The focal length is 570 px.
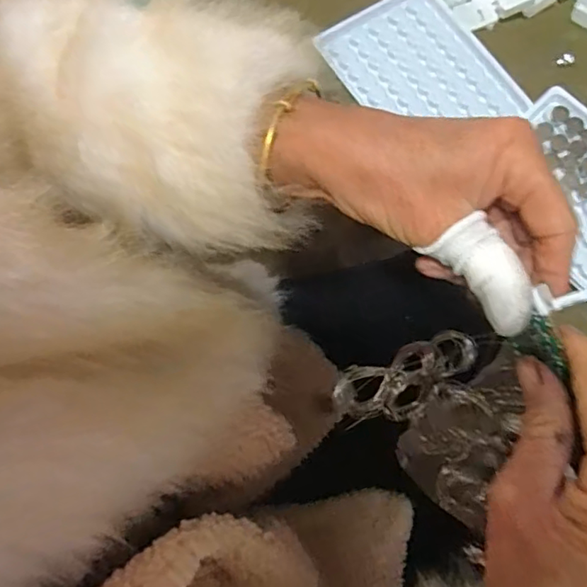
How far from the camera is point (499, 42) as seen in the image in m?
0.37

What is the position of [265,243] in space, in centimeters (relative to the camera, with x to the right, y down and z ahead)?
(-1.3, -2.6, 29.4)

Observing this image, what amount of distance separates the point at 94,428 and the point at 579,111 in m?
0.32

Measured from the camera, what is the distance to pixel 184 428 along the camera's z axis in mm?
236

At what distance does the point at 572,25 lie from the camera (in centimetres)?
36.4

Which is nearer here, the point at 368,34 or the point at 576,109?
the point at 576,109

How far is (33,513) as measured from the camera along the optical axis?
0.579ft

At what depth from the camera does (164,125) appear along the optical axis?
244mm

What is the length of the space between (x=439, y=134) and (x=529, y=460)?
130 millimetres

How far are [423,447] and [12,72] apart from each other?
241 millimetres

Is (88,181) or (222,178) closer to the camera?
(222,178)

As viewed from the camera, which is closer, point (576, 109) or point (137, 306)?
point (137, 306)

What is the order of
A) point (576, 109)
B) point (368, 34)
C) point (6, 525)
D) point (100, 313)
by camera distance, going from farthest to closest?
point (368, 34) > point (576, 109) > point (100, 313) > point (6, 525)

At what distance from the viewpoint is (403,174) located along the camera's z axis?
220 millimetres

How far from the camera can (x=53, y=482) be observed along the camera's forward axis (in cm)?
18.4

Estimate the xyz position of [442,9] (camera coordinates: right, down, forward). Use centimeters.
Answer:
(10.4, -19.7, 37.3)

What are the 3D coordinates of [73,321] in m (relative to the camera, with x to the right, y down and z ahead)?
(-0.072, 0.009, 0.205)

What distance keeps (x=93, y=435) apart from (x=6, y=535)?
39 mm

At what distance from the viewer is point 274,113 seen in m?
0.24

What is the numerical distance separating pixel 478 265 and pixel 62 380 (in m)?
0.15

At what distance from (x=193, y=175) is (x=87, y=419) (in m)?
0.11

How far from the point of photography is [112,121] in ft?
0.82

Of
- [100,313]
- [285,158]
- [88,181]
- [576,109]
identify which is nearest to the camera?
[100,313]
